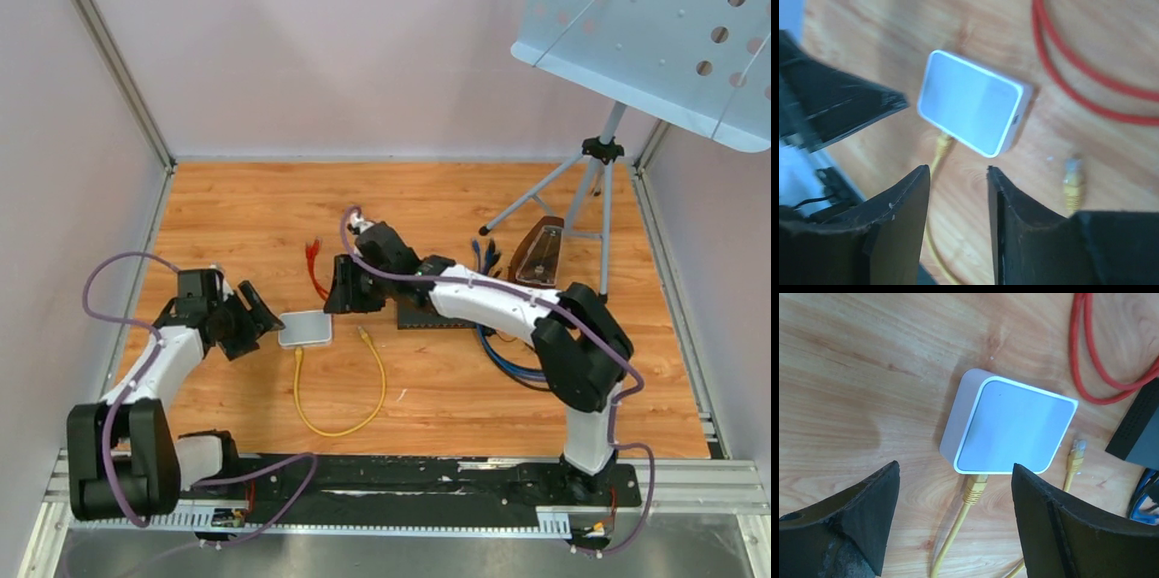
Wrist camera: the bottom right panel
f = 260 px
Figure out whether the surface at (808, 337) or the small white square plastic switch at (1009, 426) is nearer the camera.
the surface at (808, 337)
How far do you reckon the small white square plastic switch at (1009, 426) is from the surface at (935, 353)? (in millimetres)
~71 millimetres
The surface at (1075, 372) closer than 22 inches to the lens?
yep
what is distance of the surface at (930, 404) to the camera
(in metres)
~0.17 metres
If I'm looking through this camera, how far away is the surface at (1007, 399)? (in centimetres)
~17 centimetres
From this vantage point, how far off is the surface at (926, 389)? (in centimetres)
~16 centimetres
